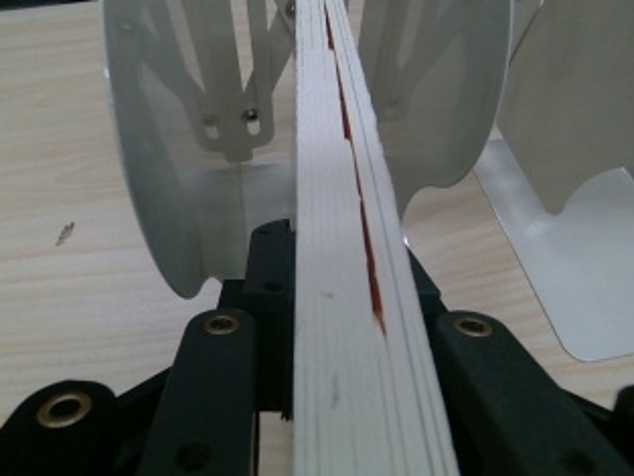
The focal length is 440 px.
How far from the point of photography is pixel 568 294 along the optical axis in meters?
0.226

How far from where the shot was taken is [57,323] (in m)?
0.207

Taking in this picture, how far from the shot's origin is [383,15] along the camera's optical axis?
0.186 m

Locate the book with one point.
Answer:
[343, 298]

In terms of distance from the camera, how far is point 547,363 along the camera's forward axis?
21.0cm

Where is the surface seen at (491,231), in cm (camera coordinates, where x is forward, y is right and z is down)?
(24.4, 9.3, -0.3)

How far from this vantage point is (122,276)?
0.221 m

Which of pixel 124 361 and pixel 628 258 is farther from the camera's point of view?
pixel 628 258

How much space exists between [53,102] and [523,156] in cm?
29.3

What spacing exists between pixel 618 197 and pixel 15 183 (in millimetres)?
349

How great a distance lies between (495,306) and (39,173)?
266 millimetres

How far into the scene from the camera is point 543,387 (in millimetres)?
63

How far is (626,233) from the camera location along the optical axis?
0.246 metres

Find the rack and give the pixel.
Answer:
(161, 177)

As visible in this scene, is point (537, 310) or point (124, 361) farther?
point (537, 310)

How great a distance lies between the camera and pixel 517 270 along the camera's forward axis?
9.18 inches

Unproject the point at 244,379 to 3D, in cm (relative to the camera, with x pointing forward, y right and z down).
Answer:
(6.2, -1.0, 2.0)

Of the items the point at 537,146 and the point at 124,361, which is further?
the point at 537,146

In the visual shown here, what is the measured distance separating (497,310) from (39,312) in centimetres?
22.7
